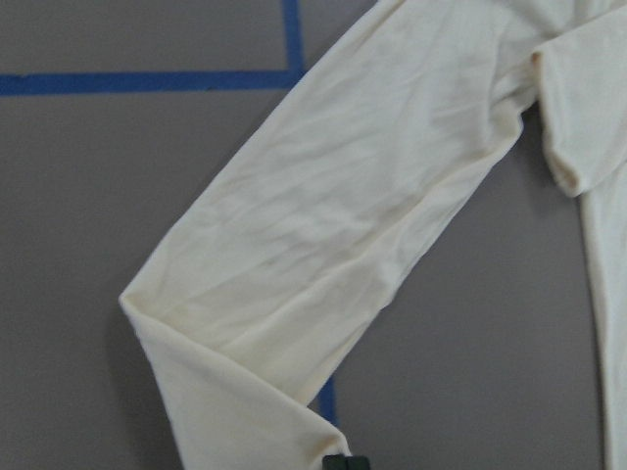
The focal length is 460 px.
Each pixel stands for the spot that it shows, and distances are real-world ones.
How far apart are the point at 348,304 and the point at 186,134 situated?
125mm

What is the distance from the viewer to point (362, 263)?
0.838 feet

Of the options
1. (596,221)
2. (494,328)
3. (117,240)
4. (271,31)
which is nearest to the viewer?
(117,240)

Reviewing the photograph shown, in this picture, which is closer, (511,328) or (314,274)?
(314,274)

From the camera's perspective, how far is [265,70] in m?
0.248

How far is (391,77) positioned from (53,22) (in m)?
0.177

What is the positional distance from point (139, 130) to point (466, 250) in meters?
0.203

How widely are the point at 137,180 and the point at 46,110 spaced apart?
0.167ft

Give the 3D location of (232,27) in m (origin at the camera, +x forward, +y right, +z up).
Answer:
(0.242, -0.043, 0.112)

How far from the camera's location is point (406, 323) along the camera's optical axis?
27.3 centimetres

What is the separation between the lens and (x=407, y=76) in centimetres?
27.3

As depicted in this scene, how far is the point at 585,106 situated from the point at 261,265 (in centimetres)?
26.0

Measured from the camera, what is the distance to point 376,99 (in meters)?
0.266

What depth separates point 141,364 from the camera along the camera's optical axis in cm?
22.2

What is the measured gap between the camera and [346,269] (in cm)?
25.4

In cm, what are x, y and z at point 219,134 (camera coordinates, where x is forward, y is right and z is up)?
(23.9, -4.9, 5.4)

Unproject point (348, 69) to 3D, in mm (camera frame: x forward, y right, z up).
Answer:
(259, 19, 96)

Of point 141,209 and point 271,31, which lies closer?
point 141,209

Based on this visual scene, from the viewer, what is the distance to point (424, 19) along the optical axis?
0.915ft

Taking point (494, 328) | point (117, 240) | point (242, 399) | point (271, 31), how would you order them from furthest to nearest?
point (494, 328) → point (271, 31) → point (117, 240) → point (242, 399)

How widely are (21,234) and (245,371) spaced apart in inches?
4.72

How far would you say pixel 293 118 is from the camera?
0.813 ft

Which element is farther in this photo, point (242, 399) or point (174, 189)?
point (174, 189)
